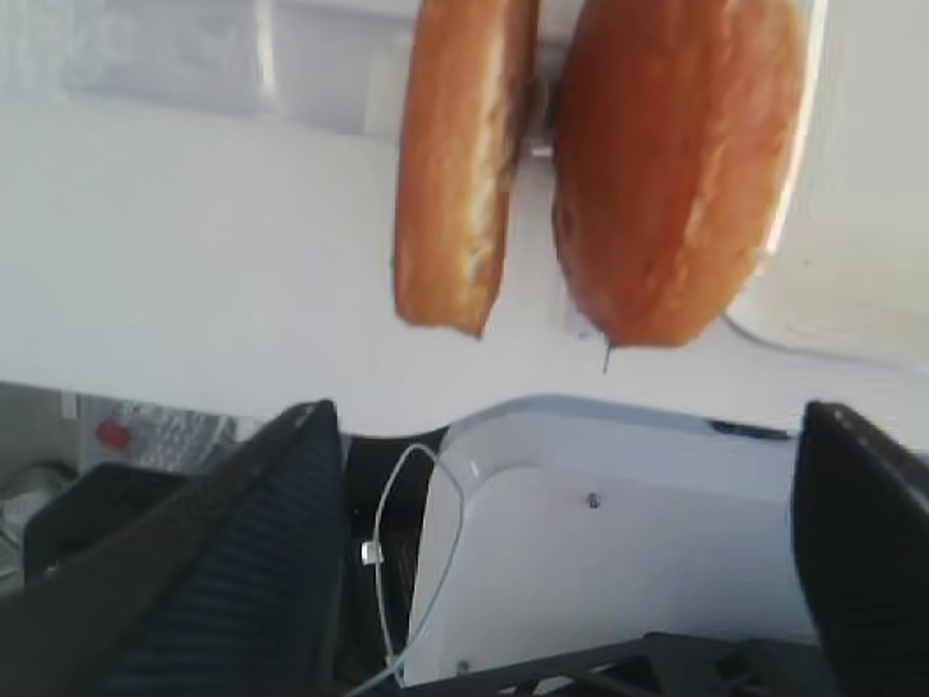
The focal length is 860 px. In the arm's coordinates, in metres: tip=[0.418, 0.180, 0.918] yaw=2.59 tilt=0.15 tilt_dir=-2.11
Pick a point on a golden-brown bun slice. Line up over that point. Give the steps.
Golden-brown bun slice: pixel (478, 16)
Spot straight below the gripper: (565, 266)
Gap right in the image ≈ -0.015 m
Gap up in the image ≈ 0.059 m
Image right, in the arm's axes = (cos(yaw), sin(yaw)) = (cos(2.59), sin(2.59)) = (-0.852, 0.524)
Image up, in the arm's axes = (-sin(yaw), cos(yaw)) = (-0.524, -0.852)
Move = gap right × image right + gap up × image up = -0.015 × (-0.852, 0.524) + 0.059 × (-0.524, -0.852) = (-0.018, -0.058) m
Goal = tip + move = (0.418, 0.180) + (-0.018, -0.058) = (0.400, 0.122) m
Distance to move = √((-0.018)² + (-0.058)²) = 0.061 m
Already lined up (within 0.02 m)? 0.061 ≥ 0.02, so no
